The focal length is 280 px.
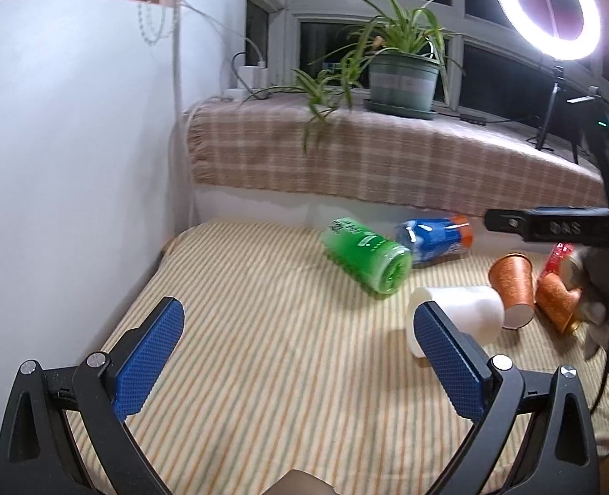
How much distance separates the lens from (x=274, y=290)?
35.1cm

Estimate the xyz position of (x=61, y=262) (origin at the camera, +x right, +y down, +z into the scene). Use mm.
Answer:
(-286, 26, 238)

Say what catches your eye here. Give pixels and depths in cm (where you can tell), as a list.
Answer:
- potted plant (402, 81): 40.8 cm
- ring light (549, 4)
- plaid-covered sill (386, 158): 39.7 cm
- blue-and-orange bottle (436, 238): 37.2 cm
- white cup (463, 313): 23.4 cm
- striped cloth (272, 344): 28.1 cm

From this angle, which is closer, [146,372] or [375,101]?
[146,372]

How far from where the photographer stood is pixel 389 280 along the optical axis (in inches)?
13.18

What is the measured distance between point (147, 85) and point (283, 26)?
32.30 inches

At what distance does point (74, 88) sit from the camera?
0.196 m

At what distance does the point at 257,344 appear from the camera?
28.0 cm

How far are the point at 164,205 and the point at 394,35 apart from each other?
51.0cm

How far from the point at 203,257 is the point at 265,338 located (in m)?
0.177

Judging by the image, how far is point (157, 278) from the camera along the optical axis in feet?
1.162

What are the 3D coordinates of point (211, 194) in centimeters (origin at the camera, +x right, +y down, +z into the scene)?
(-17.1, -9.7, 48.7)

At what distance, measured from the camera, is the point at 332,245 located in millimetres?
389

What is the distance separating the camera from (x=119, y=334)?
0.269 meters

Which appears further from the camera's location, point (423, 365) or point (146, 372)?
point (423, 365)

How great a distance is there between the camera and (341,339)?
0.957 feet

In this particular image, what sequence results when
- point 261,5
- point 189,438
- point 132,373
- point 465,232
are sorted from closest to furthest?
point 132,373, point 189,438, point 465,232, point 261,5

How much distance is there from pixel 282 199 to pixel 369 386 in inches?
13.09
